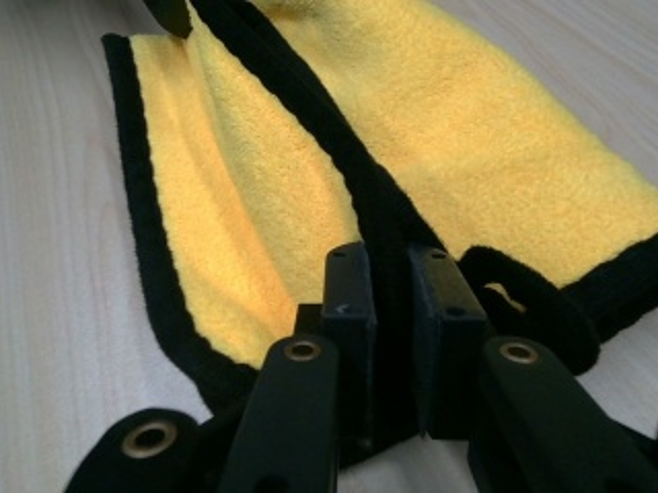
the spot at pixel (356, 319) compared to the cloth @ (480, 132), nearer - the spot at pixel (356, 319)
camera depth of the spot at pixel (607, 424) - 5.4 cm
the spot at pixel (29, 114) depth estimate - 19.9 cm
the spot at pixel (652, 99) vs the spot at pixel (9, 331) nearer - the spot at pixel (9, 331)
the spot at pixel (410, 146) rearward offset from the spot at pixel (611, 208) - 3.6 cm
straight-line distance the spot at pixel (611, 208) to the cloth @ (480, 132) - 5.1 cm
